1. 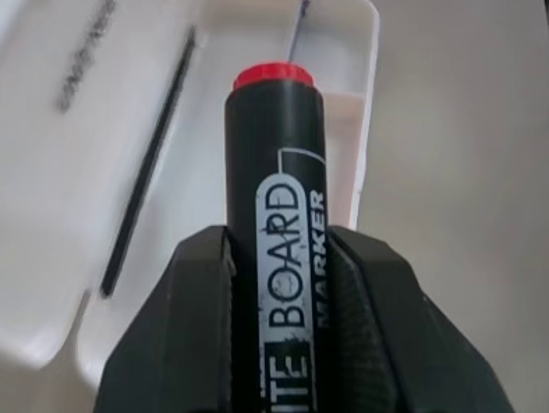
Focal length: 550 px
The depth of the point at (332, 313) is 85 mm.
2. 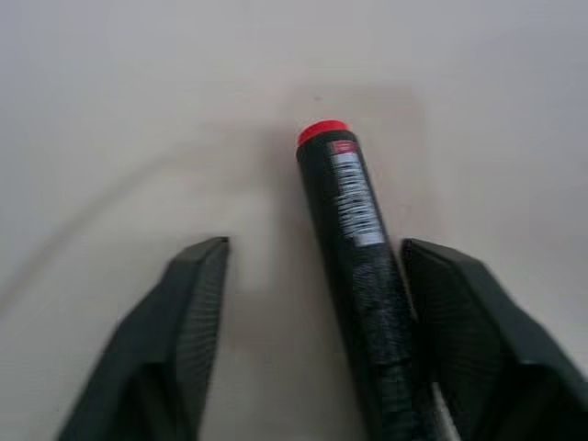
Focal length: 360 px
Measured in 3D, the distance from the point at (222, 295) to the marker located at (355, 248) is 37 mm.
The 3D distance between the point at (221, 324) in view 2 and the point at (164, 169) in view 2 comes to 50 mm.
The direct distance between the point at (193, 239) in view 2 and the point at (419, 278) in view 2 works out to 63 mm.
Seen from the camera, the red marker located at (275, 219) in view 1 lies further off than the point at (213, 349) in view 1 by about 26 mm.
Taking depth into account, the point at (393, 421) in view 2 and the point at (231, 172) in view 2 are 78 mm apart.
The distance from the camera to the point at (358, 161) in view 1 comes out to 239 mm.
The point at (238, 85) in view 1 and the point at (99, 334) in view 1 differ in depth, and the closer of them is the point at (238, 85) in view 1.
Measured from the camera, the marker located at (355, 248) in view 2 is 87 mm away.
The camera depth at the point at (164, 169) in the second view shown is 111 mm.
